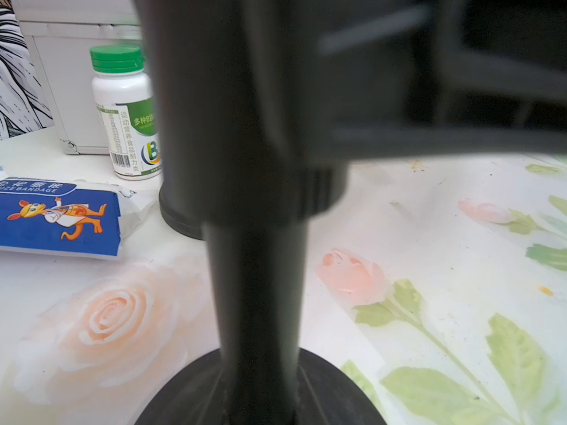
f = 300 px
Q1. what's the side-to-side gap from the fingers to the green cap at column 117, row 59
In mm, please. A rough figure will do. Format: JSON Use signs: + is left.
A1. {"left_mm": 123}

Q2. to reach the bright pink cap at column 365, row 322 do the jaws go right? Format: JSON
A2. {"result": null}

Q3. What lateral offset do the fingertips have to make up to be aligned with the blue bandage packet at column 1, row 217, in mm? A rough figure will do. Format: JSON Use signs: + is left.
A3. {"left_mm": 171}

